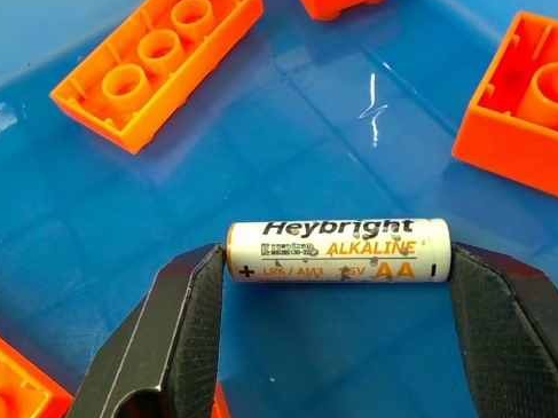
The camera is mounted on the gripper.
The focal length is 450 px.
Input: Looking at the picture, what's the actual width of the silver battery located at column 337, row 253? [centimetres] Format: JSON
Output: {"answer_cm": 1.4}
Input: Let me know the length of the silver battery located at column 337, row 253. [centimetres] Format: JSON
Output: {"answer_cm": 4.8}
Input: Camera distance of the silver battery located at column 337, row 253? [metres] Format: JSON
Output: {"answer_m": 0.101}
